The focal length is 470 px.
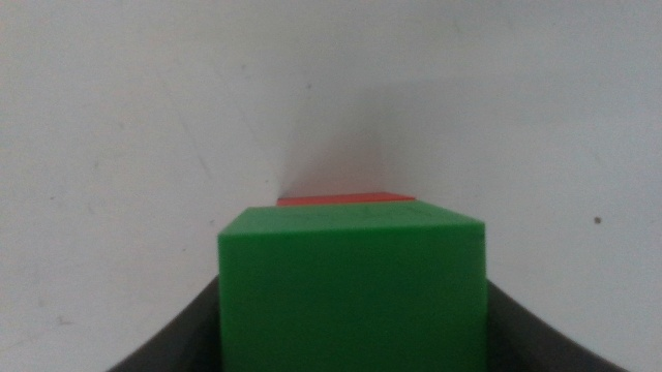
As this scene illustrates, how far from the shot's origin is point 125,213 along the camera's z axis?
202 millimetres

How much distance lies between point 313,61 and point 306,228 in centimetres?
13.3

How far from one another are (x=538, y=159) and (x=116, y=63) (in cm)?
19.1

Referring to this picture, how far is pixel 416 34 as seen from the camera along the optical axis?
0.211 meters

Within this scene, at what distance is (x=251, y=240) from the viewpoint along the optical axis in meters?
0.087

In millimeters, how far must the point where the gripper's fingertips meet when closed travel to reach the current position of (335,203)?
67

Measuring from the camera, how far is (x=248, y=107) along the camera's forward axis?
0.673 ft

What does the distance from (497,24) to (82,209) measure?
0.200 m

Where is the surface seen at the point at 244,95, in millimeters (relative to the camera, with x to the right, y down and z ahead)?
(-40, -41, 205)

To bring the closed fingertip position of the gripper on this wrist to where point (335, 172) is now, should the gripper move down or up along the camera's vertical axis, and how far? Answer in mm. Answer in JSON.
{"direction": "up", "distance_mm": 36}

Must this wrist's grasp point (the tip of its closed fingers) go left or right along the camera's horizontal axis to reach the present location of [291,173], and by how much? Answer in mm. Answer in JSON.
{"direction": "left", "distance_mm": 24}

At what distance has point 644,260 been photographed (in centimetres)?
22.2

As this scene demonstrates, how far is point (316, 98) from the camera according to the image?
20.8cm

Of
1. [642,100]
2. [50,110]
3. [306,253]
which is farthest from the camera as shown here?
[642,100]

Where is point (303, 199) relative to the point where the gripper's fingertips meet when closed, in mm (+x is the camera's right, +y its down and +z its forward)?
(-18, -24, 83)

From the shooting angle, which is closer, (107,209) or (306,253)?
(306,253)

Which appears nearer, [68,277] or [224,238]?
[224,238]

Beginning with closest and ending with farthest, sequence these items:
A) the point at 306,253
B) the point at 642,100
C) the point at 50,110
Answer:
the point at 306,253 < the point at 50,110 < the point at 642,100

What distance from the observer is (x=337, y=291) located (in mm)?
86

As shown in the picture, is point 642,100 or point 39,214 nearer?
point 39,214

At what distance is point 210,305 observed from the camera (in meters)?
0.096

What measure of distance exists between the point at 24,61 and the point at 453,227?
7.73 inches

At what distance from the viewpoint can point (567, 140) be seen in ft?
0.713

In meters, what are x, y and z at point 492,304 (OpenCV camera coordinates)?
(0.032, 0.024, 0.095)

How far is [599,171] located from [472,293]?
0.158 metres

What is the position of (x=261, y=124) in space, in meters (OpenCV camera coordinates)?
(-0.033, -0.028, 0.206)

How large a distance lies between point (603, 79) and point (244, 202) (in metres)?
0.174
